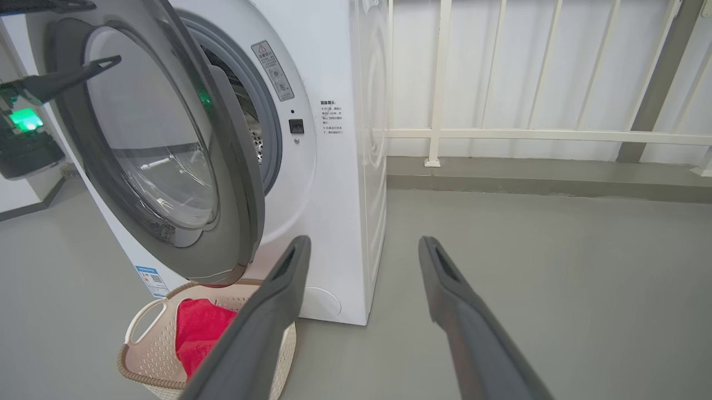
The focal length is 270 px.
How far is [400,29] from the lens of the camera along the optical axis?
1.111m

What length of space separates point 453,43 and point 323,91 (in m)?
1.025

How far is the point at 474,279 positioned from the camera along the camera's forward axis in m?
0.761

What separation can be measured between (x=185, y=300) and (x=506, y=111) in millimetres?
1376

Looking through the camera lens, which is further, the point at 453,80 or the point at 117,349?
the point at 453,80

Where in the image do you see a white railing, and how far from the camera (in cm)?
(500, 134), 121.1 cm

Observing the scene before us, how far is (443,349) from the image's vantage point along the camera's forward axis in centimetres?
58.2

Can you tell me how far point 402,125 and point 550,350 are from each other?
3.491 feet

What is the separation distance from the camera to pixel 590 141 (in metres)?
1.205

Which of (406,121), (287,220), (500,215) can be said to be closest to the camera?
(287,220)

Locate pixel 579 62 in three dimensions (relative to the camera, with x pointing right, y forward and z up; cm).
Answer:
(90.5, 104.6, 64.5)

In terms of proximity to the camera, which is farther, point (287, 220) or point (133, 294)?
point (133, 294)

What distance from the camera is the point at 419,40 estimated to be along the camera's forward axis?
3.661 feet

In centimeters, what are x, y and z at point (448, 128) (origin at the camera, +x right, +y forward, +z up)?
(42.9, 124.5, 43.3)

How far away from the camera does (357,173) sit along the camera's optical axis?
1.409 feet

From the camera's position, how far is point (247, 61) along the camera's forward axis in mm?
389

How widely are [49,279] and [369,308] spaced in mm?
1098

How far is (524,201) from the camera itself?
112.7 cm
